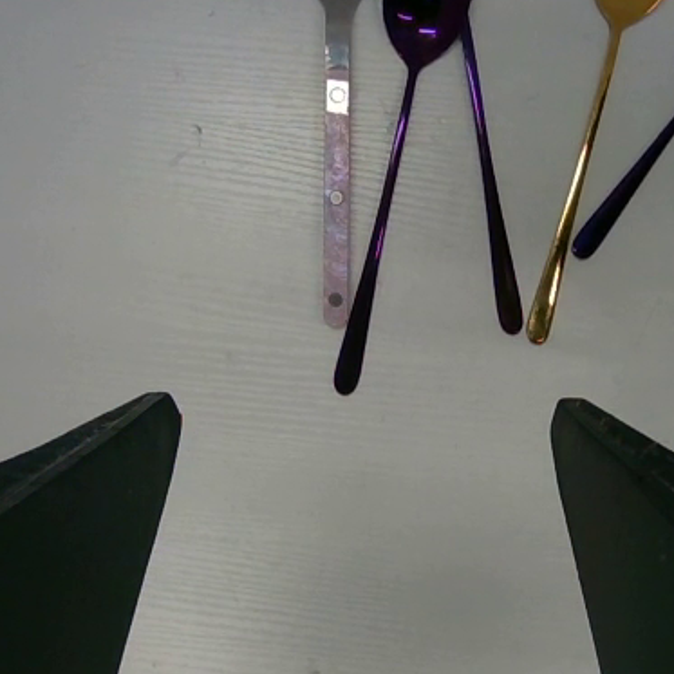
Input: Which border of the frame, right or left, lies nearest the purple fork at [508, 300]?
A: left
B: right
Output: B
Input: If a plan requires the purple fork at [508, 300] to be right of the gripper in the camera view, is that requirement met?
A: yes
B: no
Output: A
